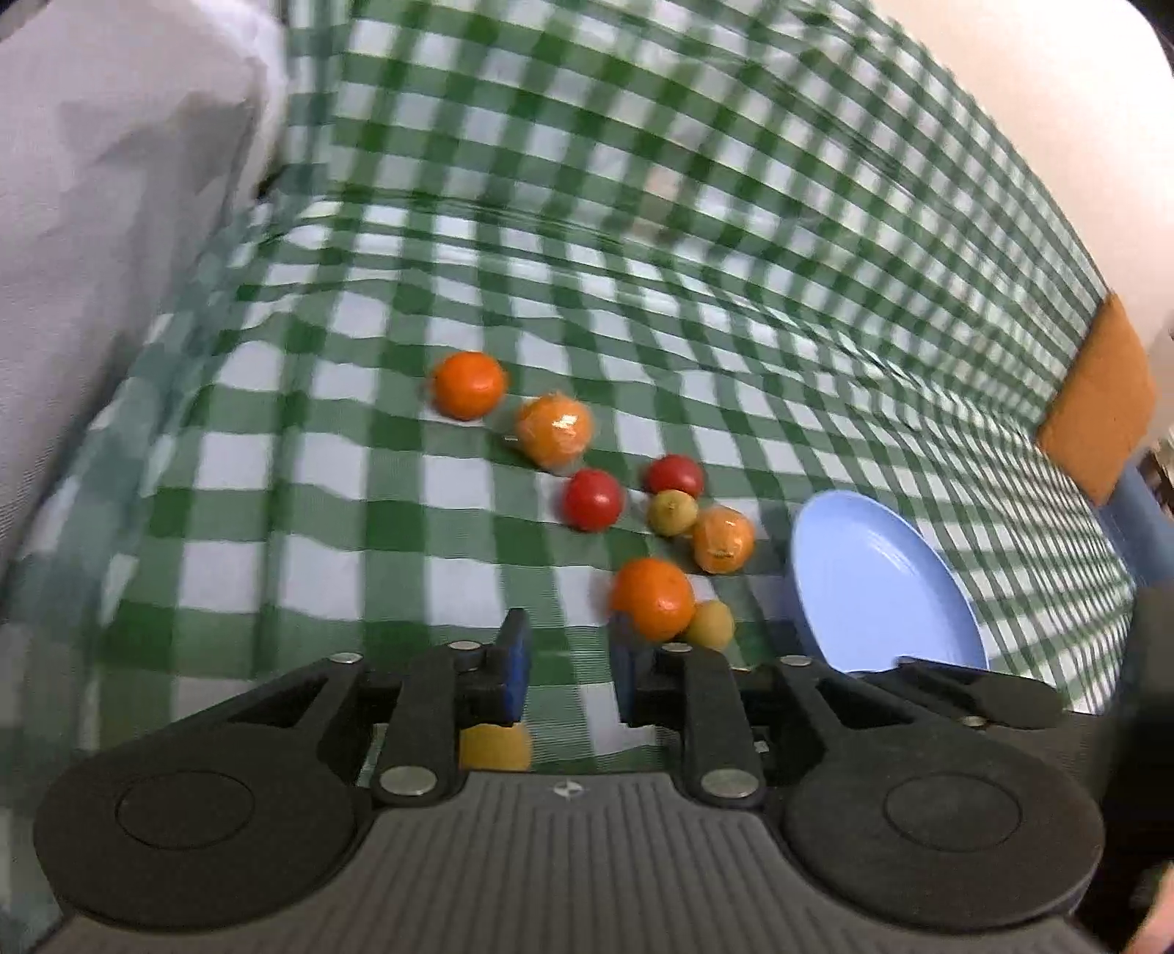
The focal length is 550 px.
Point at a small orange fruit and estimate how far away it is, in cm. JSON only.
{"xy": [650, 588], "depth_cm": 23.6}
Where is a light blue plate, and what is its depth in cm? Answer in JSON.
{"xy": [874, 594], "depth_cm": 33.4}
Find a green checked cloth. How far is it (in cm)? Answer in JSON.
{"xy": [743, 227], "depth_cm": 52.2}
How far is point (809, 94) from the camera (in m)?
0.427
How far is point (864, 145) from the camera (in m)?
0.477
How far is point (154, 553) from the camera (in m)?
0.169
